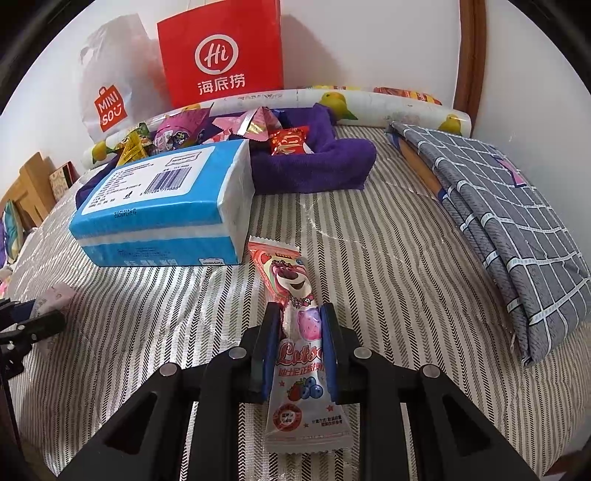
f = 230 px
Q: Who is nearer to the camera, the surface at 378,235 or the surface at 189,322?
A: the surface at 189,322
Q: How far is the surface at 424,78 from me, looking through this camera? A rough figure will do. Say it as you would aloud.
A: thirty-nine centimetres
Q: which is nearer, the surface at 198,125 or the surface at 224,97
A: the surface at 198,125
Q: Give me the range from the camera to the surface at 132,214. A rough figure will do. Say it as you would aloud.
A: twelve centimetres
